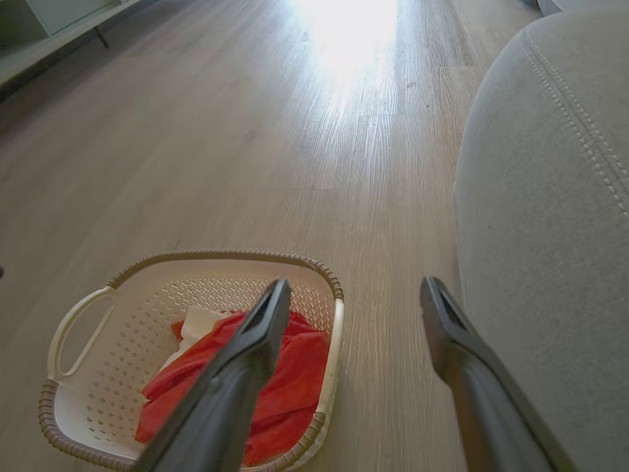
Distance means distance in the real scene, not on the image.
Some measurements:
Between the spot at (84, 65) and the spot at (126, 73), what's the distance?
28.9 centimeters
what depth is the spot at (42, 96) at
126.9 centimeters
Tell me the distance between the camera and the spot at (126, 73).
129.8 centimeters
Estimate the real-world distance between the spot at (119, 372) and the spot at (63, 134).
94.1 centimeters
quick q: the spot at (63, 134) farther from cam than the spot at (84, 65)?
No
does the spot at (320, 172) sit further than 120 centimeters away from the lens
No
Please tell me whether the spot at (119, 372) or the spot at (352, 205) is farther from the camera.
The spot at (352, 205)
The spot at (352, 205) and the spot at (42, 96): distance?
132.7 centimeters
